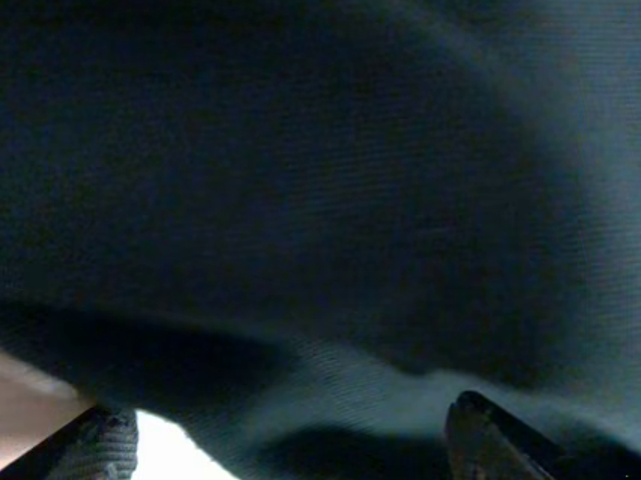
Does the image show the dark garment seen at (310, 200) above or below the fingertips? above
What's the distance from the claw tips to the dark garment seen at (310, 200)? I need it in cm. 4.3 cm
